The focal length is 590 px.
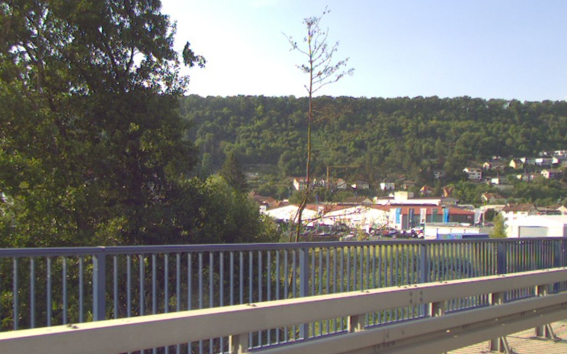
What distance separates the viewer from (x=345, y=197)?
21.2 meters

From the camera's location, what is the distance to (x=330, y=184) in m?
21.3

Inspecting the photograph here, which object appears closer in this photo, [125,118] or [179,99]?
[125,118]

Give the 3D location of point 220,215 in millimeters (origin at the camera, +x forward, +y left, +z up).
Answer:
(18274, 1978, -1140)

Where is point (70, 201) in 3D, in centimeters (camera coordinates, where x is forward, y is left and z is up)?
(1417, 532, -57)

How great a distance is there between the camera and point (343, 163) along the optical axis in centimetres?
2320

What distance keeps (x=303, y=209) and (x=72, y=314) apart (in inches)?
487

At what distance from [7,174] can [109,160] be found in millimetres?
5194

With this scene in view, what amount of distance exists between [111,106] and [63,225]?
3722 mm

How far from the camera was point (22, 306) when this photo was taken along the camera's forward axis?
526 inches

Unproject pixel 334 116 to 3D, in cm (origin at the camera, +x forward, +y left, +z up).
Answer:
(2170, -174, 207)

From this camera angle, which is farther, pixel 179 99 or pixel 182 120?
pixel 179 99

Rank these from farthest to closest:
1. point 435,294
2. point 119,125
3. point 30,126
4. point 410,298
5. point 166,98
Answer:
point 119,125, point 166,98, point 30,126, point 435,294, point 410,298

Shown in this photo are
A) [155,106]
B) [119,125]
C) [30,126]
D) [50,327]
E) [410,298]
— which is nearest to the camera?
[410,298]

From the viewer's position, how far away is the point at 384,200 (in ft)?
76.8

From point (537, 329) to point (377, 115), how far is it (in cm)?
1632

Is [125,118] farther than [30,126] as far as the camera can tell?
Yes

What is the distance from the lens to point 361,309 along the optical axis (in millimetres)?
34315

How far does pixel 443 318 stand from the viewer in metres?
8.35

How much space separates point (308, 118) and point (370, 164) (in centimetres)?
283

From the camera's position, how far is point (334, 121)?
21.3 metres

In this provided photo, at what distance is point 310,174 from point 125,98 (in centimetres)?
845

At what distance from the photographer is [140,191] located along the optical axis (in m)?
20.3
